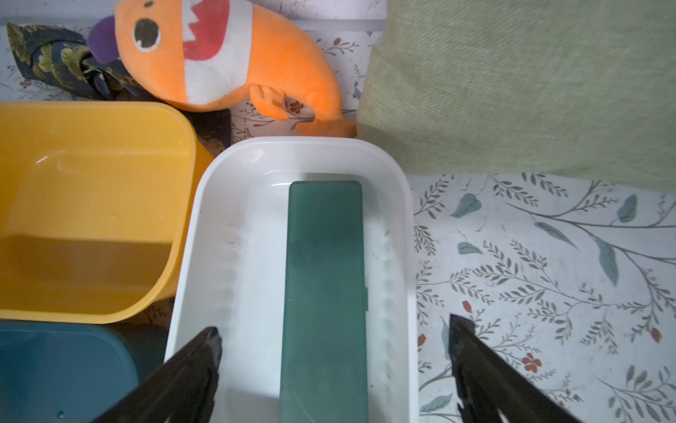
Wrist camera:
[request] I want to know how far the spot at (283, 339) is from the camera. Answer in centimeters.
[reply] I'd estimate 18.7 centimeters.
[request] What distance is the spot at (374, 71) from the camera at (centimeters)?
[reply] Close to 20.1 centimeters.
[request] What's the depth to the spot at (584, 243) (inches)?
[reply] 8.7 inches from the camera.
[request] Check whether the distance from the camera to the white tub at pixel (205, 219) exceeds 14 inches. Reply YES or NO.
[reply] NO
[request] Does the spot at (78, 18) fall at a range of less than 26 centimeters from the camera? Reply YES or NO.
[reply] NO
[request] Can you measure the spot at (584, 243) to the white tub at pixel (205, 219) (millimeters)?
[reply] Roughly 340 millimeters.
